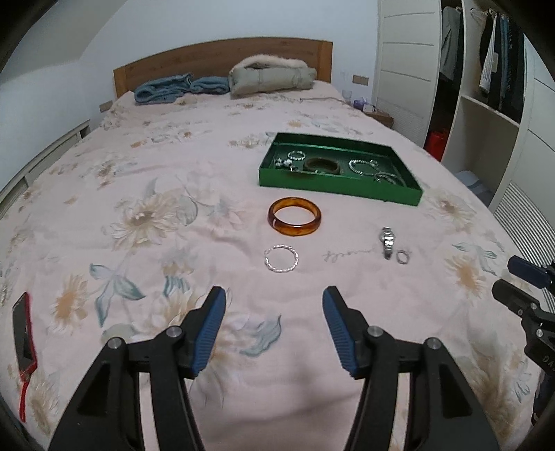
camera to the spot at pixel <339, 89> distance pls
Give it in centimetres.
153.5 centimetres.
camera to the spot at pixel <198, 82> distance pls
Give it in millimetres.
1097 millimetres.
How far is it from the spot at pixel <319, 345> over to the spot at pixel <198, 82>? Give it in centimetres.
155.3 centimetres.
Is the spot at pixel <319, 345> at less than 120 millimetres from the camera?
No.
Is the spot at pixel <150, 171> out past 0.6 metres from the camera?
No.
